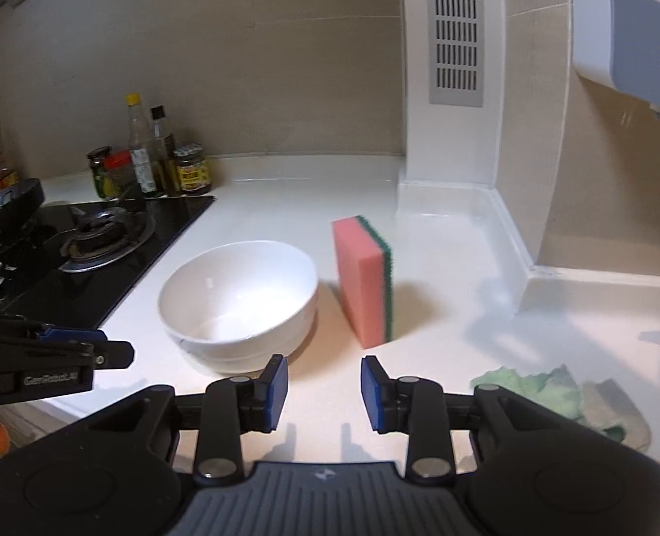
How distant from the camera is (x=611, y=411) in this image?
0.641 feet

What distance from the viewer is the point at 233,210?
0.627 metres

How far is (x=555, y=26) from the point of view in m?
0.237

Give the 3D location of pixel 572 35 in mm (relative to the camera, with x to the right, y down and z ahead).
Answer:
(206, -198, 211)

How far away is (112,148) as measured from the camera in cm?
74.8

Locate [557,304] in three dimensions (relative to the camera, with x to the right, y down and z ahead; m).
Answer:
(0.253, 0.040, 0.349)

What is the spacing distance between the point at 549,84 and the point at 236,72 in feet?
1.832

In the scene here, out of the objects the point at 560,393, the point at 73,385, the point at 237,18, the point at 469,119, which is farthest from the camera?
the point at 237,18

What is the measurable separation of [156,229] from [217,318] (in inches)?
11.57

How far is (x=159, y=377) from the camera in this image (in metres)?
0.325

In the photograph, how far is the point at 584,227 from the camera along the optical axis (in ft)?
1.008

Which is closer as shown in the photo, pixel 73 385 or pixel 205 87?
pixel 73 385

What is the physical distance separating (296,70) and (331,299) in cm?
45.0

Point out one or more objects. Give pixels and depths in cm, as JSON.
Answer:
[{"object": "crumpled green-and-grey cloth", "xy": [565, 400], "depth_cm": 22.6}, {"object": "black gas hob", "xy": [90, 248], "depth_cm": 50.9}, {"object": "wall column", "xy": [454, 144], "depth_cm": 50.6}, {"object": "pink sponge", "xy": [364, 280], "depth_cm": 30.0}, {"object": "white bowl", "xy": [239, 297], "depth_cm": 39.1}]

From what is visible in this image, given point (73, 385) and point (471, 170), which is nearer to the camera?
point (73, 385)

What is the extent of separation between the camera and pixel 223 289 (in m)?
0.391

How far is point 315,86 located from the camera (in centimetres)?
62.0

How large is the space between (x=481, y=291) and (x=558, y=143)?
19.7cm
